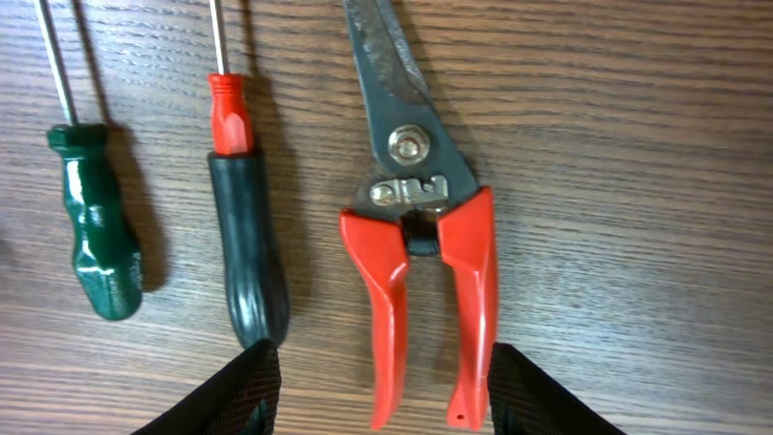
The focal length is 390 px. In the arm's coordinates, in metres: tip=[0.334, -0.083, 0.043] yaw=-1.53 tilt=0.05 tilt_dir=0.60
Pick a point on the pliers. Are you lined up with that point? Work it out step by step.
Pliers: at (419, 213)
Going straight down, the gripper lands at: (386, 276)
Offset right in the picture ≈ 0.011 m
Offset up in the picture ≈ 0.020 m
Picture right, in the arm's axes = (cos(yaw), sin(yaw)) = (cos(-1.53), sin(-1.53)) = (0.041, -0.999)
Picture up, in the arm's axes = (-sin(yaw), cos(yaw)) = (0.999, 0.041)
Move = offset right × picture right + offset up × picture up = 0.011 × (0.041, -0.999) + 0.020 × (0.999, 0.041) = (0.020, -0.010) m
New position = tip + move = (0.334, -0.083) + (0.020, -0.010) = (0.354, -0.093) m
Length of the move = √(0.020² + (-0.010)²) = 0.022 m
Lined up (within 0.02 m)? 0.022 ≥ 0.02, so no
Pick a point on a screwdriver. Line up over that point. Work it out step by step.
Screwdriver: at (256, 288)
Going straight down, the gripper lands at: (386, 276)
Offset right in the picture ≈ -0.043 m
Offset up in the picture ≈ -0.005 m
Picture right, in the arm's axes = (cos(yaw), sin(yaw)) = (cos(-1.53), sin(-1.53)) = (0.041, -0.999)
Picture up, in the arm's axes = (-sin(yaw), cos(yaw)) = (0.999, 0.041)
Move = offset right × picture right + offset up × picture up = -0.043 × (0.041, -0.999) + (-0.005) × (0.999, 0.041) = (-0.007, 0.043) m
New position = tip + move = (0.334, -0.083) + (-0.007, 0.043) = (0.327, -0.040) m
Length of the move = √((-0.007)² + 0.043²) = 0.044 m
Lined up already (within 0.02 m)? 0.044 ≥ 0.02, so no
